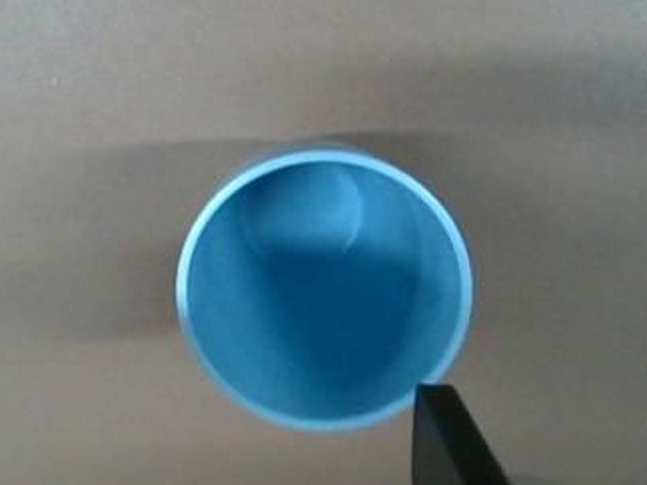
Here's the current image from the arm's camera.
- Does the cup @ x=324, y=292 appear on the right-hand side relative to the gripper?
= Yes.
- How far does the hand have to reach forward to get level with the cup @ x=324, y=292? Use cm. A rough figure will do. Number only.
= 14
